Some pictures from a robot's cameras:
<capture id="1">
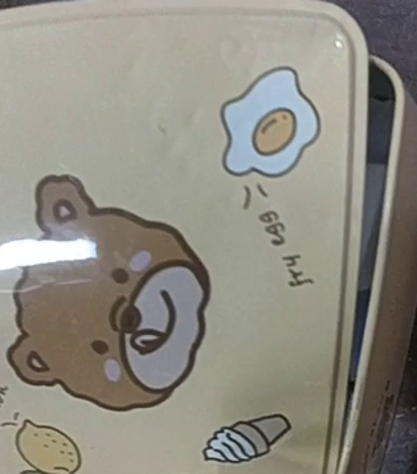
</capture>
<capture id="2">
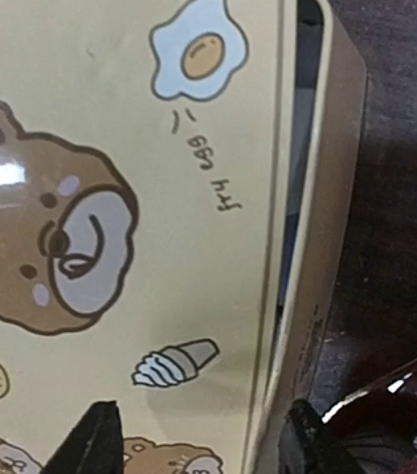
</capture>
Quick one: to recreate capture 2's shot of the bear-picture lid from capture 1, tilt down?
yes
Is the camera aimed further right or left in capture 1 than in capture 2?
left
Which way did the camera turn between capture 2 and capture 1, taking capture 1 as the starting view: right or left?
right
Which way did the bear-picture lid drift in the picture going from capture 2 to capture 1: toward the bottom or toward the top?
toward the bottom
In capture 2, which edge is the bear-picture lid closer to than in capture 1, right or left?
left
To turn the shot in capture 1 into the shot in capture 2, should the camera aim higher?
no
